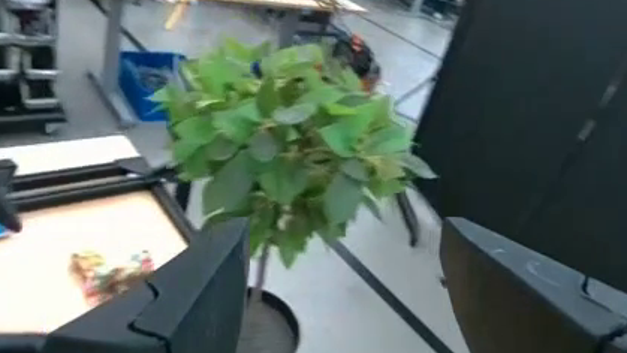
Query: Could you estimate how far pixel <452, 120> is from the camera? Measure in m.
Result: 2.52 m
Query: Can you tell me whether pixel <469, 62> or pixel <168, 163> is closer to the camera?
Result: Pixel <168, 163>
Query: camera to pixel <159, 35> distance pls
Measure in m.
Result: 3.52 m
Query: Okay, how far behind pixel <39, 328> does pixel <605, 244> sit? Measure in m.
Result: 1.24 m
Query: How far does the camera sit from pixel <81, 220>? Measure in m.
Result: 0.74 m
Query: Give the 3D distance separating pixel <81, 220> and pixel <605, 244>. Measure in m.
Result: 1.81 m
